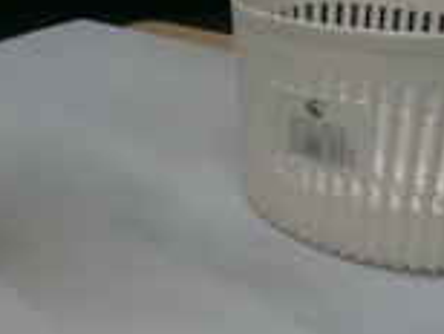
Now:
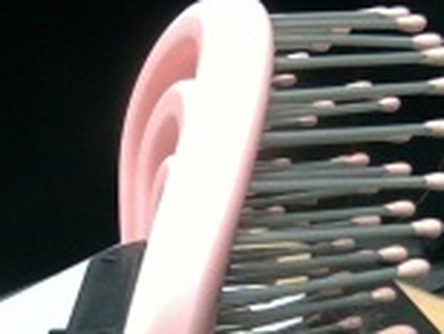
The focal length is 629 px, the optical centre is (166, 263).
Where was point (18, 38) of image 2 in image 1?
out of view
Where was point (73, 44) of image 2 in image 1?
out of view
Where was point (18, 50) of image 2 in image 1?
out of view
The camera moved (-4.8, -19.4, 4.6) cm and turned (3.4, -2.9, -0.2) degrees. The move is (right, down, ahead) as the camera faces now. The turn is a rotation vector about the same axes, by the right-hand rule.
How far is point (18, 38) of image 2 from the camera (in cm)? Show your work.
In image 1: out of view, so can't triangulate
Depth by eye ≈ 113.8 cm
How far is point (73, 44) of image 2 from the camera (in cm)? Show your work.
In image 1: out of view, so can't triangulate
Depth by eye ≈ 121.9 cm
